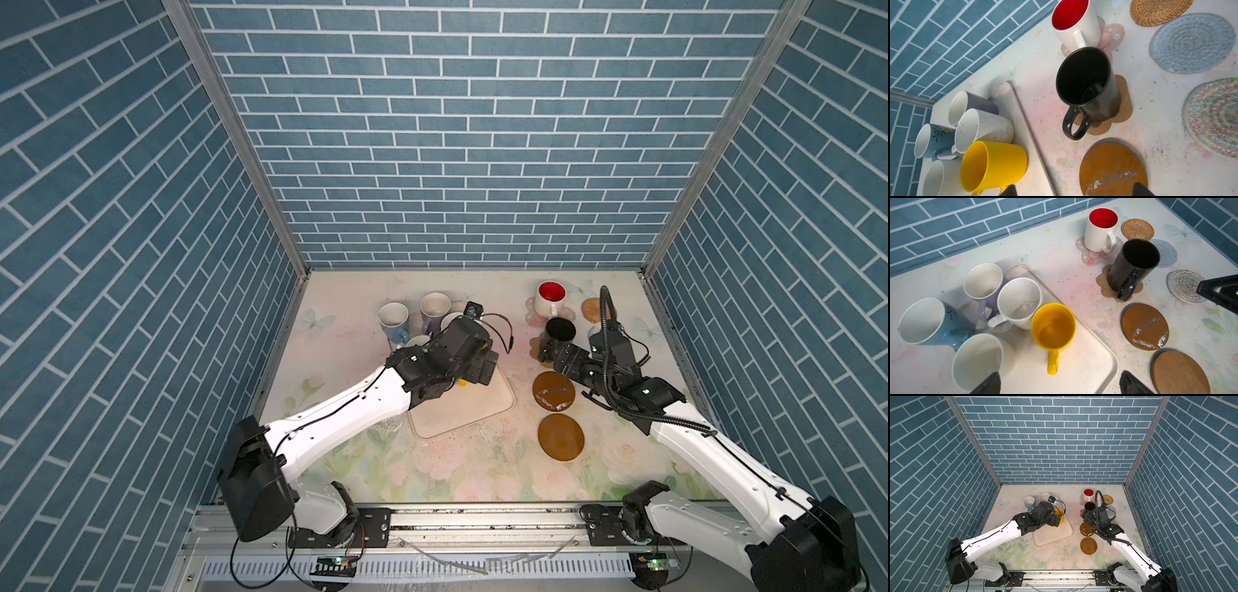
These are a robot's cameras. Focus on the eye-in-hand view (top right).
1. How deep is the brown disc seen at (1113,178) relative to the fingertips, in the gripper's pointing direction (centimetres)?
8.9 centimetres.
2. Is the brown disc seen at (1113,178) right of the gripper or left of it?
Right.
